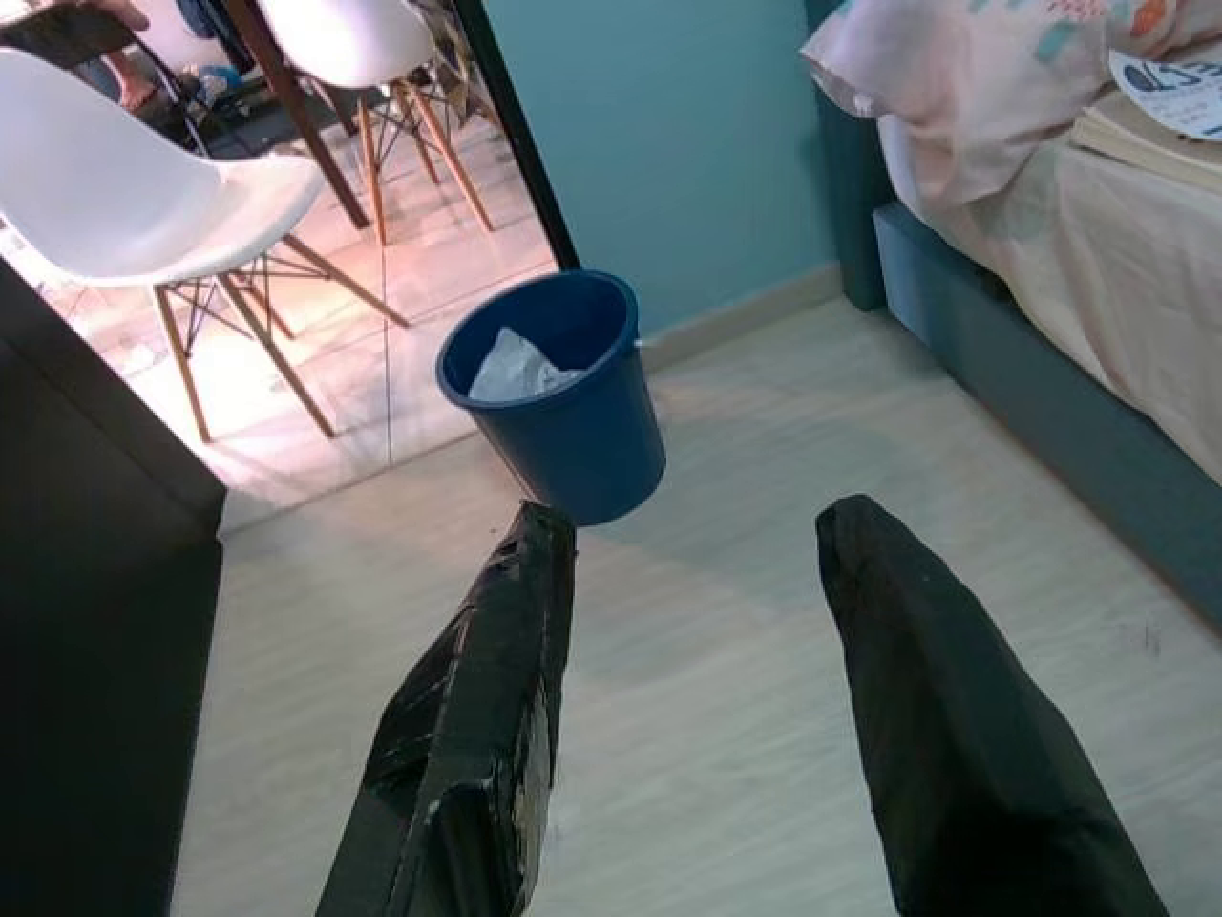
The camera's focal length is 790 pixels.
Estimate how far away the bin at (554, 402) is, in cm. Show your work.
Actual span ~ 22.9 cm
Edge pixels: (474, 418), (645, 386)
Span in the image = sqrt((645 - 474)**2 + (418 - 386)**2) = 174 px
Depth = focal length * actual span / span in the image = 790 * 22.9 / 174 = 104.0 cm
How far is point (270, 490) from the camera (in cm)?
138.1
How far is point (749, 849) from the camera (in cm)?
78.4
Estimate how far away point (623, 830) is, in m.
0.826
